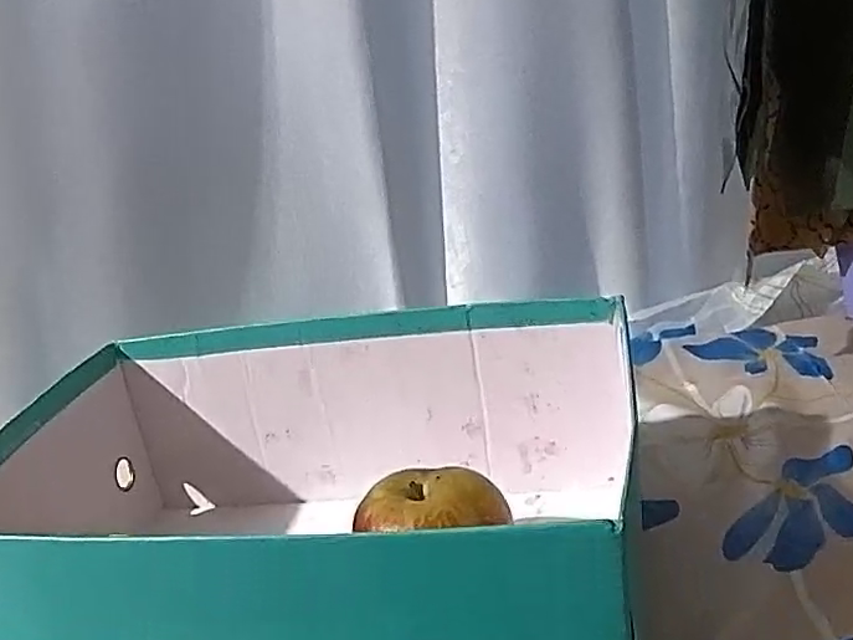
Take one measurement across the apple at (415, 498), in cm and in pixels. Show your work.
Real size: about 6.3 cm
Edge pixels: (360, 501), (503, 494)
Size in pixels = sqrt((503 - 360)^2 + (501 - 494)^2) = 143 px
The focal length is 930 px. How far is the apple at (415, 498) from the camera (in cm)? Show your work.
Distance from the camera = focal length * real size / size in pixels = 930 * 6.3 / 143 = 41.0 cm
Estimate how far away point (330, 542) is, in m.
0.283
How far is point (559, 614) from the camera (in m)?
0.286
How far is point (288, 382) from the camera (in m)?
0.494
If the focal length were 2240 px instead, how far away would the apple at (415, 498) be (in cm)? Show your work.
Distance from the camera = focal length * real size / size in pixels = 2240 * 6.3 / 143 = 98.7 cm
